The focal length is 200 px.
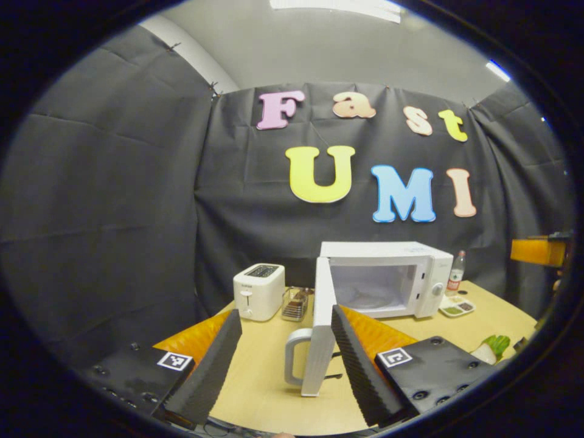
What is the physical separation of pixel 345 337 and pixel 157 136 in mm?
1048

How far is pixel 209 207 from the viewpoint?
0.955 meters

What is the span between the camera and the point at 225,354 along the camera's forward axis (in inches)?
3.41

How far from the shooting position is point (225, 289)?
3.189ft

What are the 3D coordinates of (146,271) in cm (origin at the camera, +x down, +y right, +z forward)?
(25.2, -61.3, 62.9)

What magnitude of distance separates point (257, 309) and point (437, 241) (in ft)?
3.186

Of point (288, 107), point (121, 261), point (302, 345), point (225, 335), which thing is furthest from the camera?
point (288, 107)

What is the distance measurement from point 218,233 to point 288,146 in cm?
63.8

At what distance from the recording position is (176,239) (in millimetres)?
820

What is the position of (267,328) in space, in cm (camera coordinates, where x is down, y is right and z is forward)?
(40.3, -7.3, 53.4)

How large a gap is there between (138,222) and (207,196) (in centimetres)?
41.7

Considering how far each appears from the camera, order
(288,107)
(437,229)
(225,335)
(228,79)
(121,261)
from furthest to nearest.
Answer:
(228,79)
(288,107)
(437,229)
(121,261)
(225,335)

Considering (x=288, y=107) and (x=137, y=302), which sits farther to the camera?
(x=288, y=107)

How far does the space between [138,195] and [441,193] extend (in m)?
1.495

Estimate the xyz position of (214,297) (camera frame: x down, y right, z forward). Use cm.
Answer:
(52.4, -44.9, 98.7)

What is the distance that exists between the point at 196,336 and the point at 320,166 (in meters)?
0.952

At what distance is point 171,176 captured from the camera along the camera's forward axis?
80.2cm

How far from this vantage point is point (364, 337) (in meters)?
0.090

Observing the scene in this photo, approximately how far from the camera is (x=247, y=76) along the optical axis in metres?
1.997

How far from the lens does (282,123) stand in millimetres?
1014

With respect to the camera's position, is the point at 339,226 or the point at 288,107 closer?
the point at 339,226

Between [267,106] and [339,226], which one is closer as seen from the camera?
[339,226]

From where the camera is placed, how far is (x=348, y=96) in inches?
38.32
